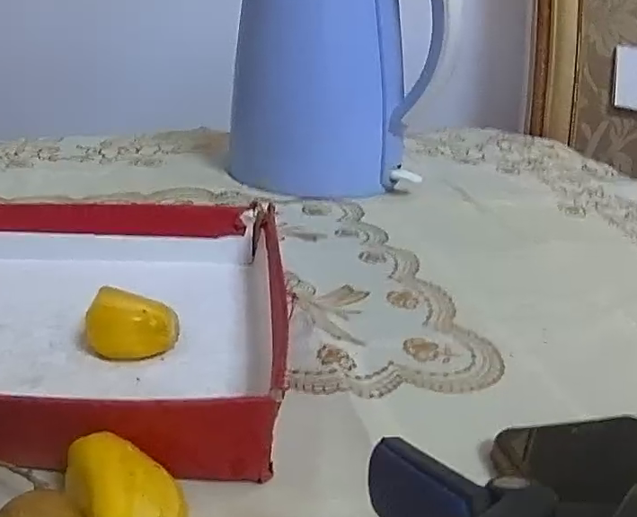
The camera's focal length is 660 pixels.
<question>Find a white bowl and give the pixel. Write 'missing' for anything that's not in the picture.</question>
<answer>missing</answer>
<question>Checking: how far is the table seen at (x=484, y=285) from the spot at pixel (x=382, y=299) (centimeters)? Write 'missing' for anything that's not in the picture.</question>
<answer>7.2</answer>
